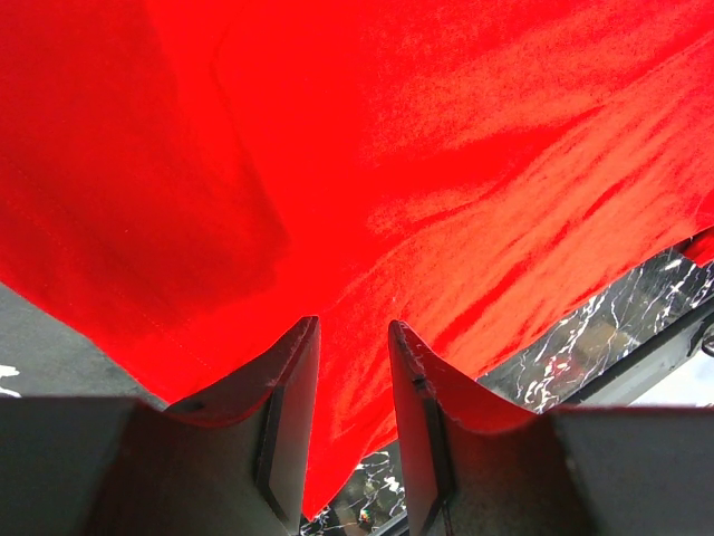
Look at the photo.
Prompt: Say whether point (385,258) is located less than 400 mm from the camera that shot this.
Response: yes

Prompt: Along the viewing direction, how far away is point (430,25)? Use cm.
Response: Around 13.3 cm.

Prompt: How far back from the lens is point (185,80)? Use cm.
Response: Its depth is about 10.8 cm.

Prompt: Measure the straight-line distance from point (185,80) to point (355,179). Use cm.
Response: My estimate is 6.3 cm.

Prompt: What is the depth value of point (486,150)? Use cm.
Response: Looks like 17.6 cm.

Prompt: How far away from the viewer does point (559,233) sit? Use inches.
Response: Roughly 9.5 in.

